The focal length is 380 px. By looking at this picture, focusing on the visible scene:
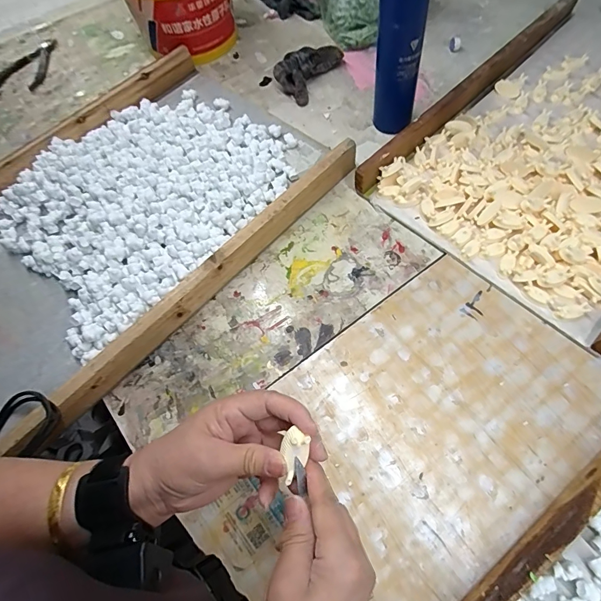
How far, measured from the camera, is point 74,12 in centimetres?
88.2

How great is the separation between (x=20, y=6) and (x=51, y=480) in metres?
1.046

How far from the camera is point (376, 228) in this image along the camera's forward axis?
0.547m

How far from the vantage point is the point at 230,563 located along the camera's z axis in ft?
1.206

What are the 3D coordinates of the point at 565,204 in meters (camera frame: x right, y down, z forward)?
(0.364, -0.130, 0.493)

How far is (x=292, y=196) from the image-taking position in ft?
1.746

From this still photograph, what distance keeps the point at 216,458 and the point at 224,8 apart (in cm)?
78.3

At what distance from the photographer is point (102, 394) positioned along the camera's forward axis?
1.527 feet

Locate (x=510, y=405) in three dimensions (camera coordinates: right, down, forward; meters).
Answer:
(0.244, 0.122, 0.402)

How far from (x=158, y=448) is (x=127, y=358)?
22.1cm

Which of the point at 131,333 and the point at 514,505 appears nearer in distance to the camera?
the point at 514,505

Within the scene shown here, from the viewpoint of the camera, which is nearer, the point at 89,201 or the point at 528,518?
the point at 528,518

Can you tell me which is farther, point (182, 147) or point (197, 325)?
point (182, 147)

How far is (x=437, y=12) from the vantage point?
774 mm

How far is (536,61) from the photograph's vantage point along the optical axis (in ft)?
2.174

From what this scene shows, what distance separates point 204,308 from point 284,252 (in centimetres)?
13.4

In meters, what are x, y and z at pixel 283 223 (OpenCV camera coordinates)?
(-0.020, -0.104, 0.543)

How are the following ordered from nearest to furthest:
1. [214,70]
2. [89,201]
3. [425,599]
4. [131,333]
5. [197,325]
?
[425,599]
[131,333]
[197,325]
[89,201]
[214,70]

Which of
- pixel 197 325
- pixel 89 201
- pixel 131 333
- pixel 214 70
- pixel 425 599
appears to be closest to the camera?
pixel 425 599

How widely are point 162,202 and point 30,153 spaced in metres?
0.240

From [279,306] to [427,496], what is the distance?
0.955 feet

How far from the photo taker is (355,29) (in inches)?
28.77

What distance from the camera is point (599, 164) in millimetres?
515
